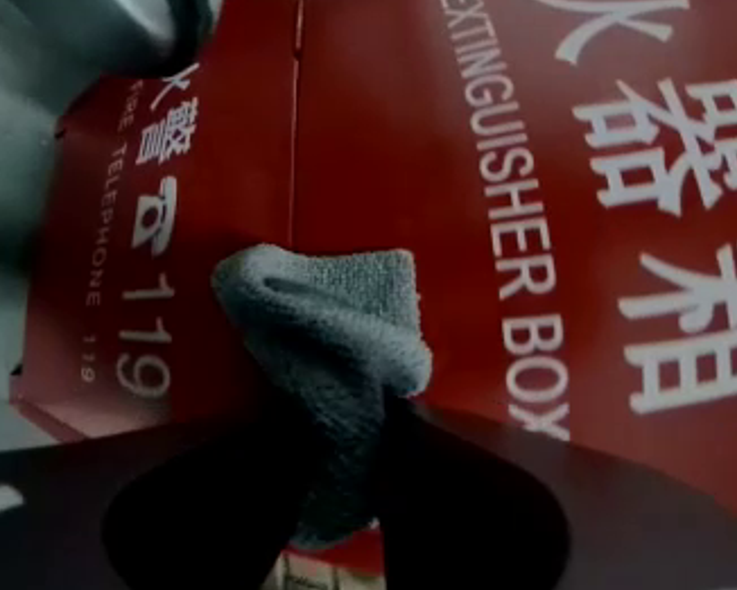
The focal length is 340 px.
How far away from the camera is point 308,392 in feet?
0.326

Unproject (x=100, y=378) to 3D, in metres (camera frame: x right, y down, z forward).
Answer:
(-0.159, 0.057, 0.175)

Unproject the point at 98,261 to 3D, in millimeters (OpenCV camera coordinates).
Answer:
(-181, -16, 191)

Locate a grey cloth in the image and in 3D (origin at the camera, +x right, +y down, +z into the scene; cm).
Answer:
[326, 317], at (-1.2, 0.7, 10.2)

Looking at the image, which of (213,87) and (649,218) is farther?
(213,87)

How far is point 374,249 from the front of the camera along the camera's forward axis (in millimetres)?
119

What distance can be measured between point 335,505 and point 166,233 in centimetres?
15.3

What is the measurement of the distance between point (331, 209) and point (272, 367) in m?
0.062

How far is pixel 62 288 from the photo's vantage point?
210 mm

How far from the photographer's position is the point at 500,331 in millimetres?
102

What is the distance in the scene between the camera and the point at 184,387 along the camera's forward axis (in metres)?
0.147

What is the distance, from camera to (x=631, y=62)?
0.087m

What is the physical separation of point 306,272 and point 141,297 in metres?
0.110

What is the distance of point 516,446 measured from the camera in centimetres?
7.2

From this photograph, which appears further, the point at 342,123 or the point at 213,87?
the point at 213,87

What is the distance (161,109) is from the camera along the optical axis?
0.184 m

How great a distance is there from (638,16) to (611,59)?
2.7 cm

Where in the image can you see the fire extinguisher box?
(672, 159)

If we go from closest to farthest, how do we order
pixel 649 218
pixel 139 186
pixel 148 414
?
pixel 649 218 → pixel 148 414 → pixel 139 186
